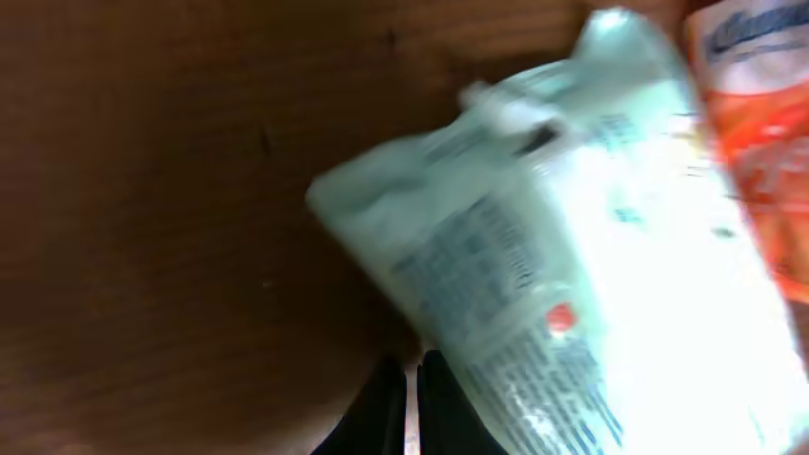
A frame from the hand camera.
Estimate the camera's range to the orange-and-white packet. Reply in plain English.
Close to 9.3 centimetres.

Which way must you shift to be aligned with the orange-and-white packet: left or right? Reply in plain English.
I'm going with right.

